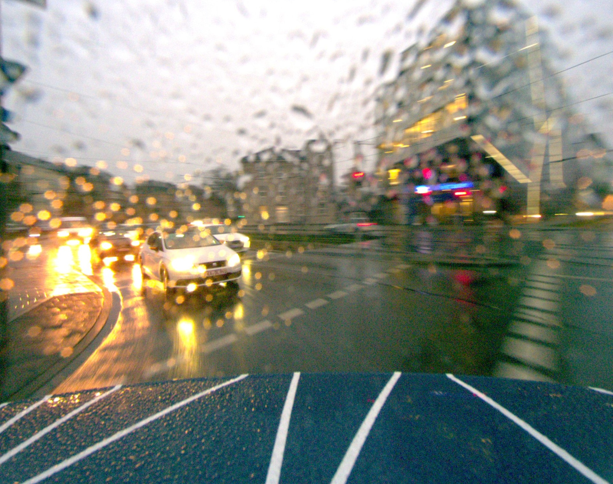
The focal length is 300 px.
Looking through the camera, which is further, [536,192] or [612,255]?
[536,192]

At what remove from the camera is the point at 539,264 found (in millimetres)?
9040

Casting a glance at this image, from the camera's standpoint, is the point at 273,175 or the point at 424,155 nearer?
the point at 424,155

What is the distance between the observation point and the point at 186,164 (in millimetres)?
21201

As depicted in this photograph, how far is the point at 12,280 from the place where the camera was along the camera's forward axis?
893 cm

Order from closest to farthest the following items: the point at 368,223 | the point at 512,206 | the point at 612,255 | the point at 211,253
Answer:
1. the point at 211,253
2. the point at 612,255
3. the point at 368,223
4. the point at 512,206

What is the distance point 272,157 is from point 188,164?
34.9 m

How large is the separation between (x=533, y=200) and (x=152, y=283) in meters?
45.1

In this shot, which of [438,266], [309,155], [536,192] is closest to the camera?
[438,266]

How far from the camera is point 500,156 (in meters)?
28.8

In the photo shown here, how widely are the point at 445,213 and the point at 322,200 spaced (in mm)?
20373

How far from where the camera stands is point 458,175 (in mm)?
46111

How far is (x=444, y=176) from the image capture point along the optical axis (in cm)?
4118

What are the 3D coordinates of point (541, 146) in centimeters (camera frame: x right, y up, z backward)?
(3172, 1304, -4058)

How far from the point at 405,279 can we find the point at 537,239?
1370 centimetres

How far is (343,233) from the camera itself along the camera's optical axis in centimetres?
2608

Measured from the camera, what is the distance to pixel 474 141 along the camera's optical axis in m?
25.4

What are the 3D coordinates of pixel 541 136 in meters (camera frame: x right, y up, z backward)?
(31.97, 14.44, -40.85)

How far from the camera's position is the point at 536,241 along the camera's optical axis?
15.6m

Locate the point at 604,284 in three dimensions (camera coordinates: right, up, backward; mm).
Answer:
(6200, -874, -6479)

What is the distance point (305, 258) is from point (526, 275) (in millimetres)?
7179

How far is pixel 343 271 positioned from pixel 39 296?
7.85 metres

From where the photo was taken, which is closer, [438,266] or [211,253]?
[211,253]
